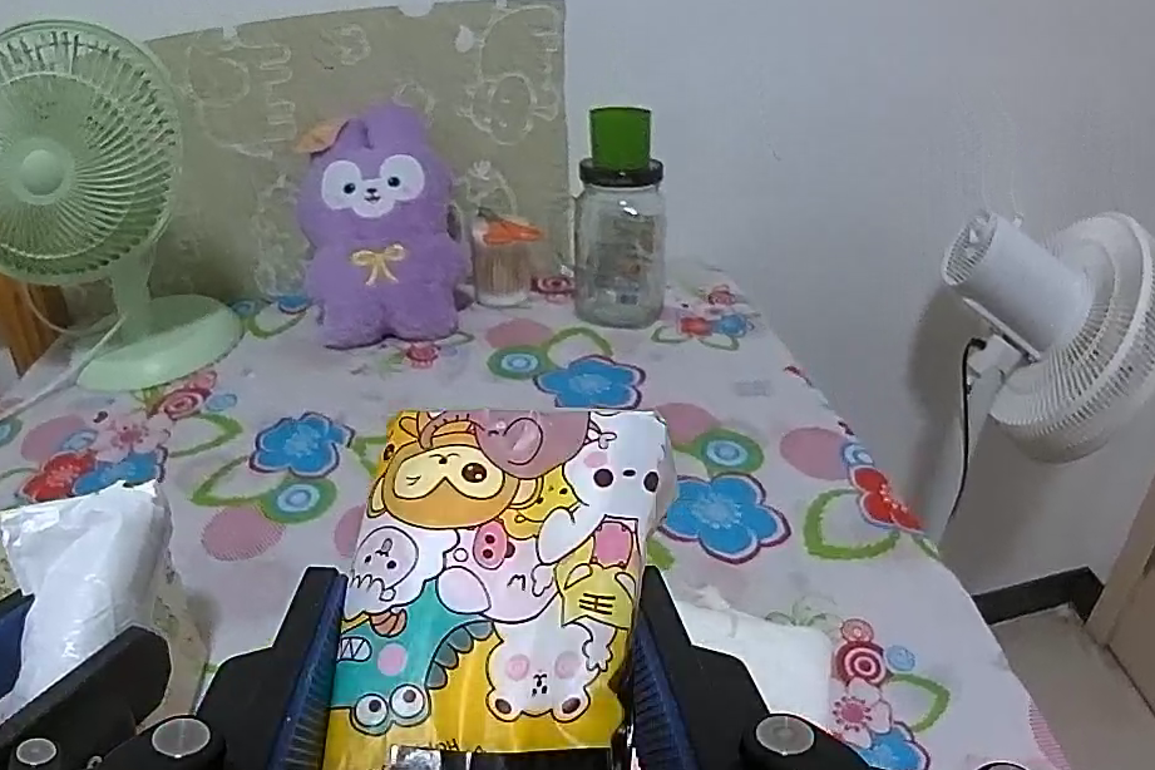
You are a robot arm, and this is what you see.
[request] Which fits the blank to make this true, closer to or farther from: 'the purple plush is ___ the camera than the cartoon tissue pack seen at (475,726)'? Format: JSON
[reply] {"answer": "farther from"}
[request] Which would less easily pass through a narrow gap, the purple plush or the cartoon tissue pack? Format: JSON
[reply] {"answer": "the purple plush"}
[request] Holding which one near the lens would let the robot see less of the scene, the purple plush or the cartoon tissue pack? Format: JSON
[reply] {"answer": "the purple plush"}
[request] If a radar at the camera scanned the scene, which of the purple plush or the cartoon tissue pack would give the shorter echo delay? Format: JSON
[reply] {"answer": "the cartoon tissue pack"}
